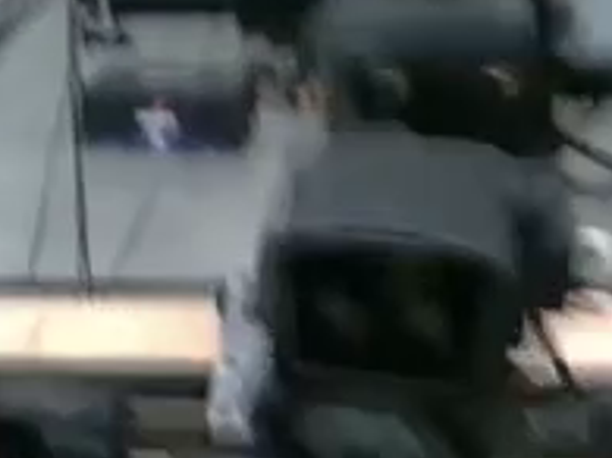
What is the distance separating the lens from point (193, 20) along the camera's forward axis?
1.134 metres

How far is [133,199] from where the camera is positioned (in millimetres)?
2864

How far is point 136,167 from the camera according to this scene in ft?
10.069

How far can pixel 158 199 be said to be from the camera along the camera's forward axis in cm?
286.2

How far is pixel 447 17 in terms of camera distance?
0.268 meters

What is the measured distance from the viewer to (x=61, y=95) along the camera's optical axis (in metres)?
3.629

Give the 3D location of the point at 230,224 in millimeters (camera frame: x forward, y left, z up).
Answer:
(2736, 210, 10)

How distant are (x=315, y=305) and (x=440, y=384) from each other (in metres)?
0.032

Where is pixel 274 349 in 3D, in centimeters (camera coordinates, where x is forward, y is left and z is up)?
(22.9, 0.8, -2.7)

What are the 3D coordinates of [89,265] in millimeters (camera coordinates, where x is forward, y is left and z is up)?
(2514, 546, -89)

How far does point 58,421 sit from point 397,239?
0.295ft

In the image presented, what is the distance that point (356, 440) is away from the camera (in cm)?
22.3

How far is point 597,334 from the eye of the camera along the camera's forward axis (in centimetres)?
68.6

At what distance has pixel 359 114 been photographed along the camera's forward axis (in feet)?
0.895
